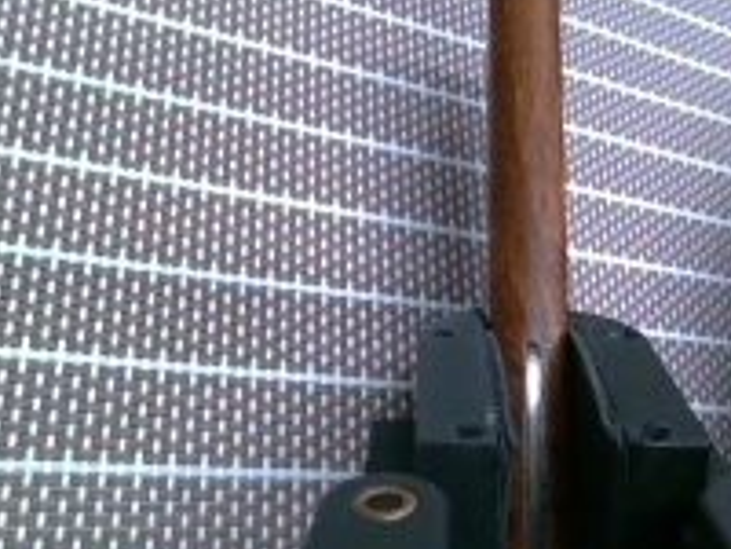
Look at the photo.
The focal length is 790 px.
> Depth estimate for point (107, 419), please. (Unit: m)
It's about 0.095 m away.
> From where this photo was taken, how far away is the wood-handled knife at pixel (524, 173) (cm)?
Looks like 9.4 cm.
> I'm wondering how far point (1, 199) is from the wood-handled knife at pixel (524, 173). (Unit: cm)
It comes to 6.3 cm.
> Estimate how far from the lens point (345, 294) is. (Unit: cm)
It's 11.3 cm away.
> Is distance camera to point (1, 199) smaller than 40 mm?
no
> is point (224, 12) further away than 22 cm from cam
no
